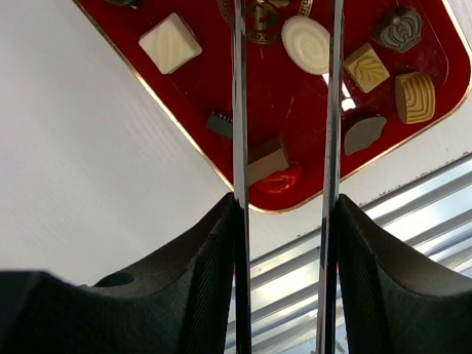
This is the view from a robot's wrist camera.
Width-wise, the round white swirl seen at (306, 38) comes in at 25 millimetres.
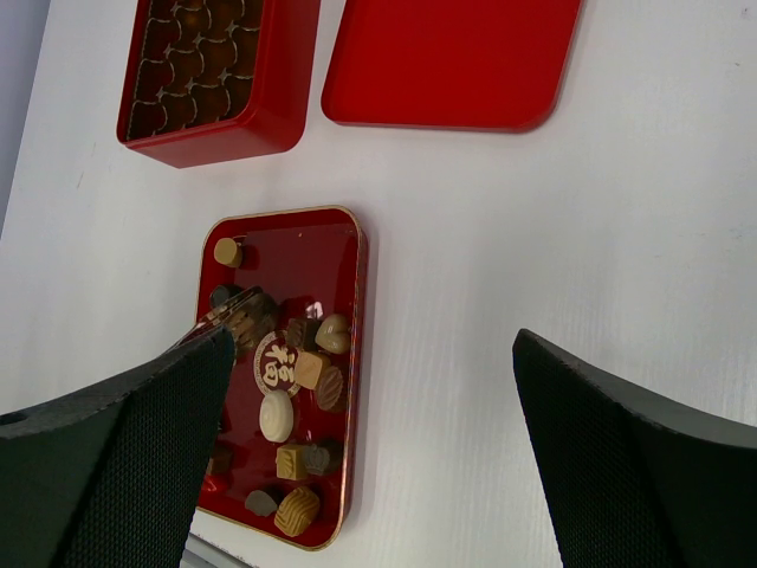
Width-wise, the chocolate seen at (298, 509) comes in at 31 millimetres.
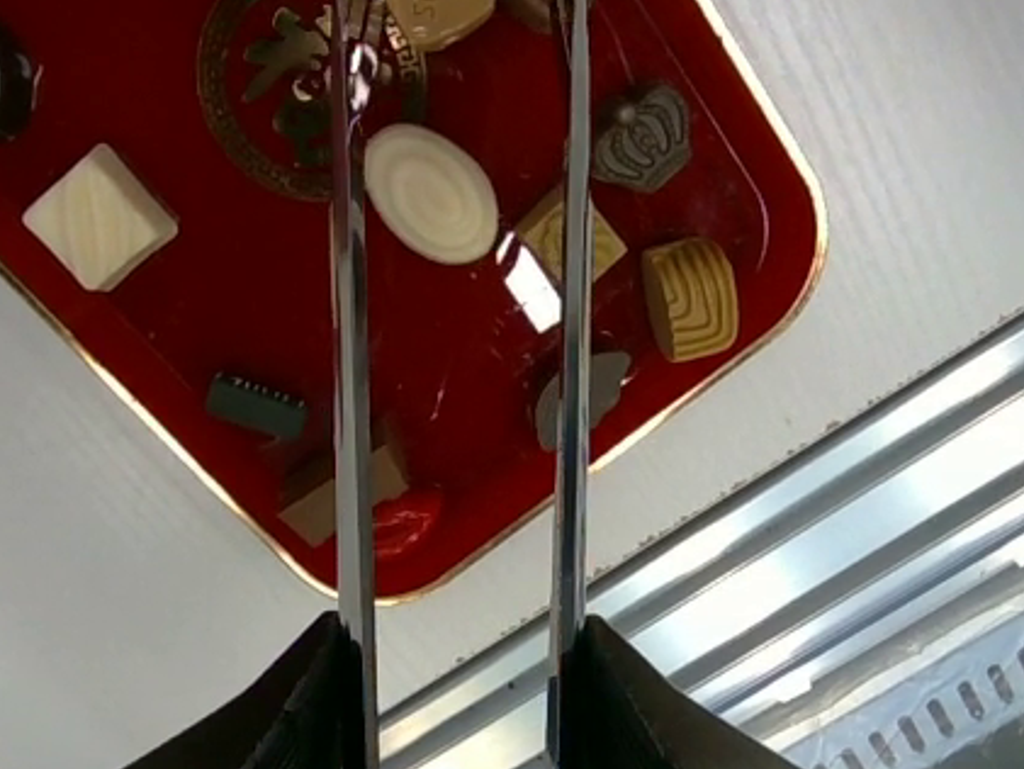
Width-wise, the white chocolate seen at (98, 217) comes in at 26 millimetres.
